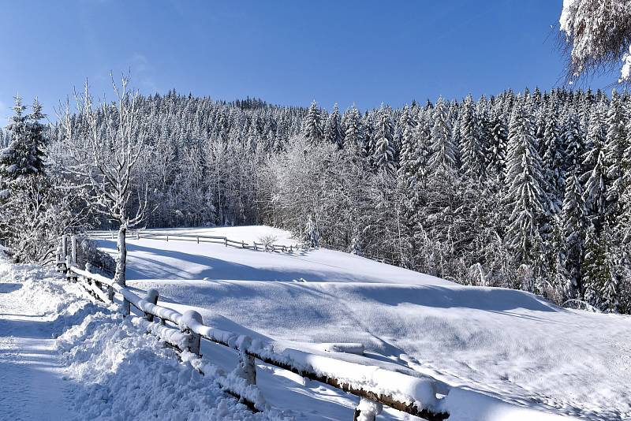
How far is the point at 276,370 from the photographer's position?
302 inches

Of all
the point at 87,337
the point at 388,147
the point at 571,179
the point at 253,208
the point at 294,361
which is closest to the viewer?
the point at 294,361

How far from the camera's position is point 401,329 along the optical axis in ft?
51.9

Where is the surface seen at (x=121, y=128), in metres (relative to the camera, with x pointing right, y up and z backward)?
(-6.49, 2.75, -13.34)

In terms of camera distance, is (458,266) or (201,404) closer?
(201,404)

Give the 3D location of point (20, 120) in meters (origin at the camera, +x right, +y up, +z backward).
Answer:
(-20.82, 6.37, -28.14)

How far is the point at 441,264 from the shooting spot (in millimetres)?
39281

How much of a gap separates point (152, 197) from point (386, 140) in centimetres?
4174

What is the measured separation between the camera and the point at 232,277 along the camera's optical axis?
2397 centimetres

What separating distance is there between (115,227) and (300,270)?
5247 centimetres

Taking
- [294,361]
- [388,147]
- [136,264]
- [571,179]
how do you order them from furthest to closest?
[388,147], [571,179], [136,264], [294,361]

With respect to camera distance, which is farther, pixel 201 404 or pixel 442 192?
pixel 442 192

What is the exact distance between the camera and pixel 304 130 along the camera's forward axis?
193ft

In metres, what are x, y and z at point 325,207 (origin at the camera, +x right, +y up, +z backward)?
(1.13, 0.32, -45.94)

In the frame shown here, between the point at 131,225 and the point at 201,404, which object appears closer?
the point at 201,404

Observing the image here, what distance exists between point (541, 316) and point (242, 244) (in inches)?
983

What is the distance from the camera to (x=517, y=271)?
3403cm

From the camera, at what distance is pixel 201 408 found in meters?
4.02

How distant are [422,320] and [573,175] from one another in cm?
2760

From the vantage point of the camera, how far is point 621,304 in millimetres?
31484

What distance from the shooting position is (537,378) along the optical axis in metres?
13.4

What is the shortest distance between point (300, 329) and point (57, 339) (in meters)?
8.23

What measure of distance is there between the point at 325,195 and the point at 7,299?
37140 millimetres
